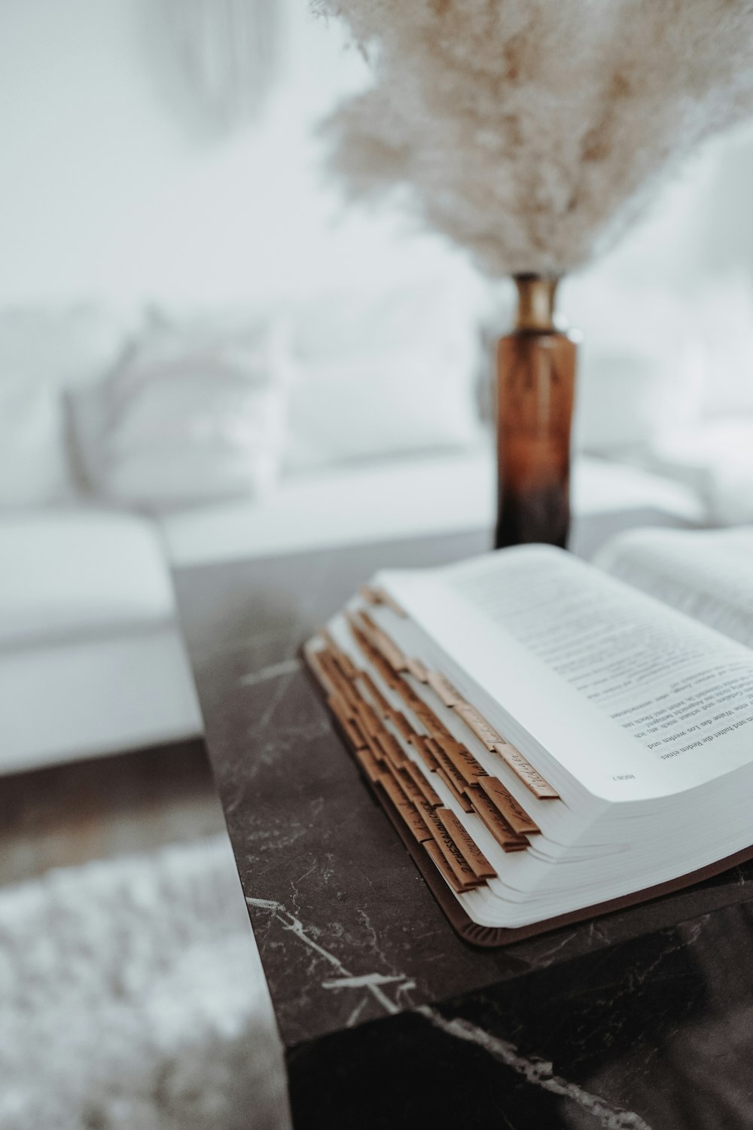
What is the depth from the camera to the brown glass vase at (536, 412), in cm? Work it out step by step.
Edge pixels: (534, 276), (532, 543)
Physical size parallel to the image plane ≈ 31.0 cm
Apparent size = √((534 - 532)² + (543 - 276)²) = 267 px
Focal length ≈ 800 px
Depth = focal length · physical size / apparent size = 800 · 31.0 / 267 = 92.9 cm
